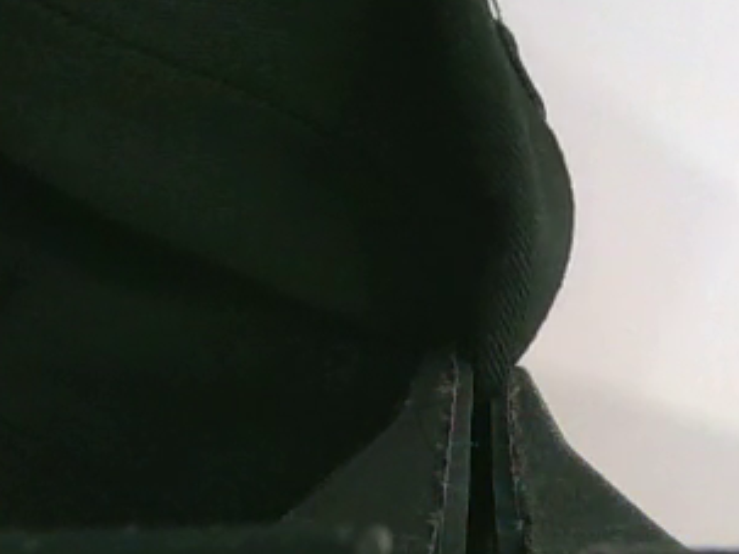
### What's the camera depth reading for the point at (123, 242)?
~17 centimetres

### Can you tell how far the point at (110, 130) is from the camera?
~16 centimetres

### Which is closer to where the photo was taken from, the point at (171, 347) or the point at (723, 84)?
the point at (171, 347)

### Looking at this photo, what's the depth of the point at (342, 264)?
~15 centimetres

### what depth is the point at (164, 106) at
~16 centimetres

### How much is the distance from the point at (723, 84) to the point at (110, 130)?
~44 centimetres

### Camera-to-point at (184, 137) range?
~16 centimetres

